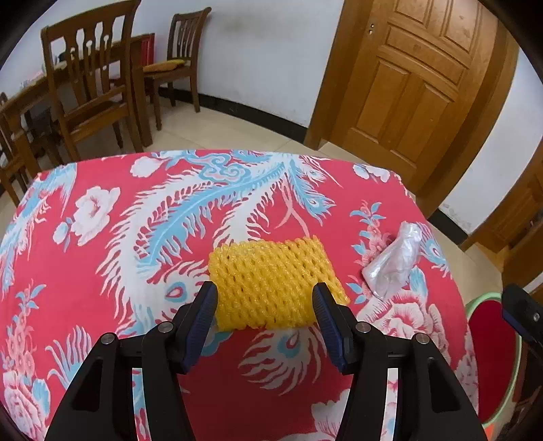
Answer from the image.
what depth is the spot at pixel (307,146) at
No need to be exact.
51 in
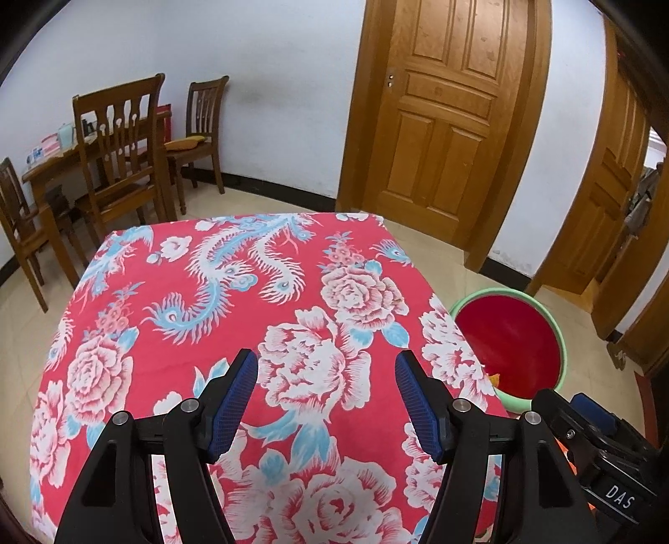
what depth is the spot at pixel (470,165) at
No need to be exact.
49 in
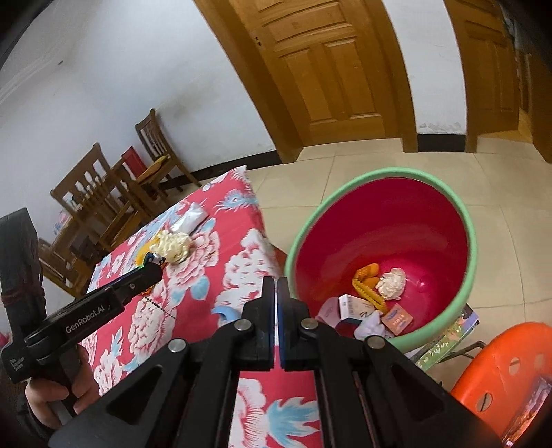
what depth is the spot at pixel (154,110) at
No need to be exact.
57 in
